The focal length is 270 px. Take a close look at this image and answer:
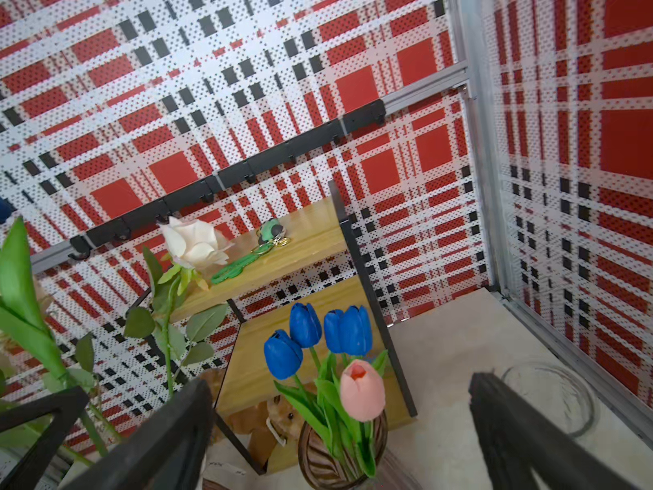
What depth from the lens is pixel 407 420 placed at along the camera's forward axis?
47.1 cm

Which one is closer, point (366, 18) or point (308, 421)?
point (308, 421)

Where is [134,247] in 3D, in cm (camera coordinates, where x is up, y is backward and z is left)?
(-0.5, -56.9, 38.3)

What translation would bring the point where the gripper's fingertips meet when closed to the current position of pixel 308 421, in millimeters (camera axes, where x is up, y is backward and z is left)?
(-125, -200, 24)

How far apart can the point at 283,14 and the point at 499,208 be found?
0.534m

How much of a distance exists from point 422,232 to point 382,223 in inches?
3.88

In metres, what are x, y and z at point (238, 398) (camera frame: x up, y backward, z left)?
(-0.222, -0.436, 0.136)

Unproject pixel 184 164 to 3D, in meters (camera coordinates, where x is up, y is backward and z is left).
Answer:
(0.138, -0.512, 0.258)

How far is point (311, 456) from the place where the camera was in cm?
28.8

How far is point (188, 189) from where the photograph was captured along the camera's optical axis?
1.620 ft

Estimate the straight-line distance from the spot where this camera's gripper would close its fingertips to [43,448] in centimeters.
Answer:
22.1

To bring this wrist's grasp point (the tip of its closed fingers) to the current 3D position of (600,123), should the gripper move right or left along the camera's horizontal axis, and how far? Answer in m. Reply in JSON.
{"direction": "right", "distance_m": 0.328}

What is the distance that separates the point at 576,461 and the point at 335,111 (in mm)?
522

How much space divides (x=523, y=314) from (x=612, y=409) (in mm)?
211

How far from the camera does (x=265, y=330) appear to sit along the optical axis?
553 mm

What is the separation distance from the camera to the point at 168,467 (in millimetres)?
82

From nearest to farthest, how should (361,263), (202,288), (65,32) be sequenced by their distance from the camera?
(361,263) < (202,288) < (65,32)

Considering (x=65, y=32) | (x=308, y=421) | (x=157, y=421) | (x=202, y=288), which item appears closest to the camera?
(x=157, y=421)

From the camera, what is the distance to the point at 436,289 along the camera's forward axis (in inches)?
26.83

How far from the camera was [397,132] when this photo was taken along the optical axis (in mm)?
527

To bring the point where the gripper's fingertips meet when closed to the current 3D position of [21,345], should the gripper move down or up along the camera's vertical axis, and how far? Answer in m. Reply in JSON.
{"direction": "down", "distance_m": 0.020}

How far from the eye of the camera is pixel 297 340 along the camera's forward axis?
0.956ft

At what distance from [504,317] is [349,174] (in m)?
0.428

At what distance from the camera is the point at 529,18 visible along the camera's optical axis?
35.5cm

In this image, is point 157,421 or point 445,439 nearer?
point 157,421

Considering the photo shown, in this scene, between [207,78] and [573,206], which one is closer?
[573,206]

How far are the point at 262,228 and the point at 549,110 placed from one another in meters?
0.450
